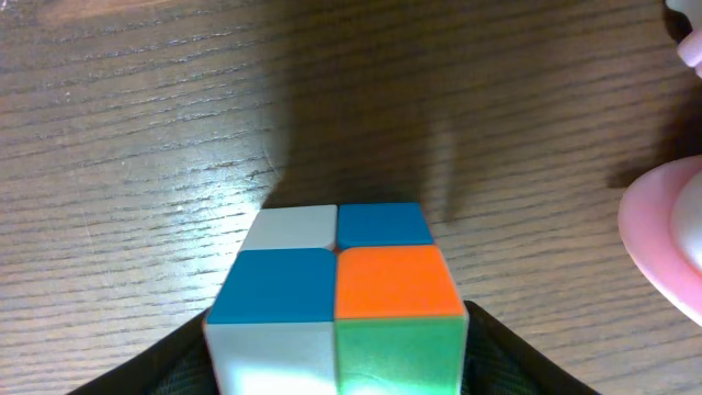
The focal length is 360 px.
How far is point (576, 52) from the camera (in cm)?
9.3
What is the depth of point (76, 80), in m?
0.097
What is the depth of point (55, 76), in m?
0.097
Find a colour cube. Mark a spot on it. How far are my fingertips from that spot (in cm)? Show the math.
Where the fingertips would meet: at (347, 326), depth ≈ 9.5 cm
Colour cube: at (337, 318), depth ≈ 6.5 cm
Forward = object depth - fingertip depth = 6.5 - 9.5 = -3.0 cm
Right of the fingertips ≈ -0.2 cm
Down from the fingertips ≈ -1.3 cm
Straight-line distance = sqrt(forward^2 + right^2 + down^2) = sqrt((-3.0)^2 + (-0.2)^2 + (-1.3)^2) = 3.3 cm
